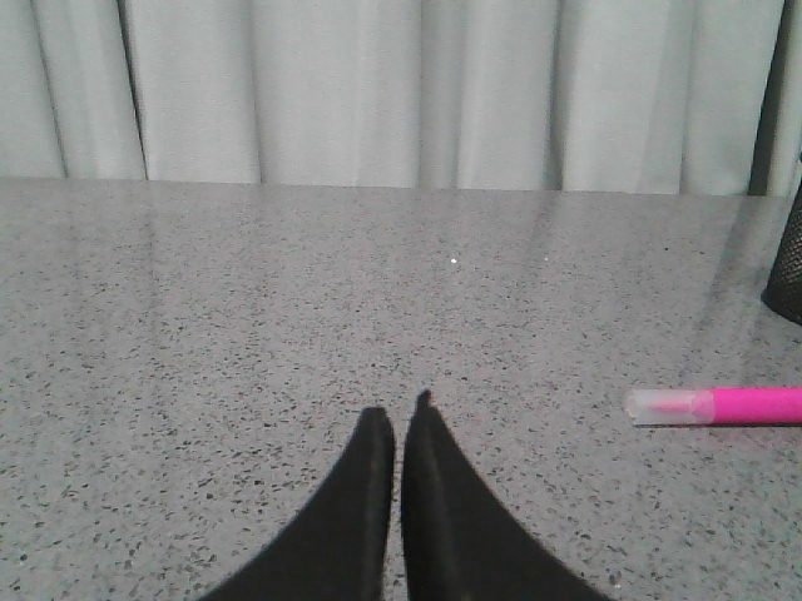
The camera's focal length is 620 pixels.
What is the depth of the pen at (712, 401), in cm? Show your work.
Actual span ≈ 1.5 cm
Edges: (712, 389), (713, 424)
Span in the image = √((713 - 712)² + (424 - 389)²) = 35 px
Depth = focal length · actual span / span in the image = 620 · 1.5 / 35 = 26.6 cm
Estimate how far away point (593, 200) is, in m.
0.617
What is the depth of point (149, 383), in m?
0.285
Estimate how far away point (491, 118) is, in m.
0.613
